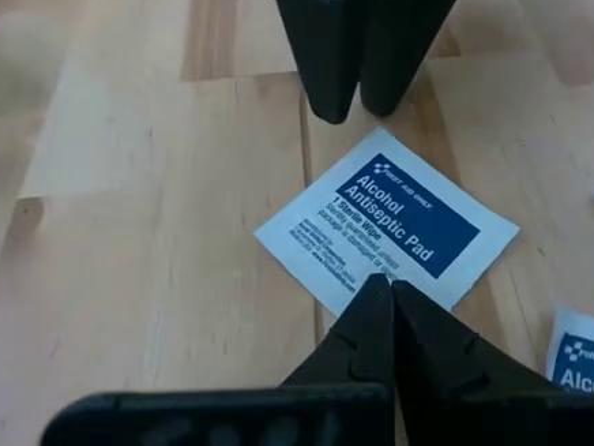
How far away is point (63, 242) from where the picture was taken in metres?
0.15

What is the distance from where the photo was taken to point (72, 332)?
136mm

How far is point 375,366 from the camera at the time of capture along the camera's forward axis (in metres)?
0.06

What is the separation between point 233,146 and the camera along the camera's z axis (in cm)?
16.5

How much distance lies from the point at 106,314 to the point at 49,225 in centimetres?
4.1

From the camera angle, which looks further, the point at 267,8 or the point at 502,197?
the point at 267,8

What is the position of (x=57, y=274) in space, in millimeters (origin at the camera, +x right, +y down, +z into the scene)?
(-73, 16, 147)

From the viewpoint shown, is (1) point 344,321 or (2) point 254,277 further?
(2) point 254,277

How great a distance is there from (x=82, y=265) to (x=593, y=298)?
15.5 centimetres

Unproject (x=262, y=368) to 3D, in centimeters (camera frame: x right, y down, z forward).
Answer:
(-0.9, 3.9, 12.1)

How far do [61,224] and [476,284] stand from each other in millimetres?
134

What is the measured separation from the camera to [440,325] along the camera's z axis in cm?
7.7

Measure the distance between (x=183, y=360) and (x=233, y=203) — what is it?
52 mm

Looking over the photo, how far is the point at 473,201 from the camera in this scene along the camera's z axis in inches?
5.45

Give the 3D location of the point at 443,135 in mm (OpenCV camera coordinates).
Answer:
(53, -31, 154)

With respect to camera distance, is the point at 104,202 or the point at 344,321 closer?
the point at 344,321

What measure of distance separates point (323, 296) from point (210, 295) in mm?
34

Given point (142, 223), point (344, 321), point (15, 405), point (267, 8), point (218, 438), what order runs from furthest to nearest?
point (267, 8) > point (142, 223) > point (15, 405) > point (344, 321) > point (218, 438)

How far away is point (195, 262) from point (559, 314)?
10.7 cm

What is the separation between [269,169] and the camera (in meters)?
0.16

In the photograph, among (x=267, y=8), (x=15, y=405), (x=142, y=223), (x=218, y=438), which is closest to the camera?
(x=218, y=438)

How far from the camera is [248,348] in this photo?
0.412 ft

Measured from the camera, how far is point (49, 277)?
14.6cm
